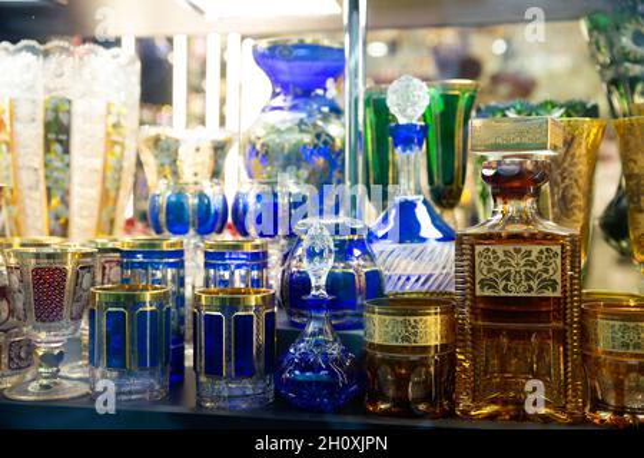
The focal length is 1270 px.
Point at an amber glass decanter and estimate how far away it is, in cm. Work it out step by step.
Position in the image: (518, 286)
Edges: (515, 118), (521, 418)
Size in pixels = √((521 − 515)² + (418 − 118)²) = 300 px
True size ≈ 25.1 cm
Depth = focal length × true size / size in pixels = 1270 × 25.1 / 300 = 106.3 cm
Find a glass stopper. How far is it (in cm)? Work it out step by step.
Position in the image: (407, 99)
Edges: (405, 123), (408, 75)
Size in pixels = √((408 − 405)² + (123 − 75)²) = 48 px
True size ≈ 4.8 cm
Depth = focal length × true size / size in pixels = 1270 × 4.8 / 48 = 127.0 cm
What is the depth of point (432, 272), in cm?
121.7
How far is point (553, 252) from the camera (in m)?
1.048
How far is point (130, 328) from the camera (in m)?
1.090
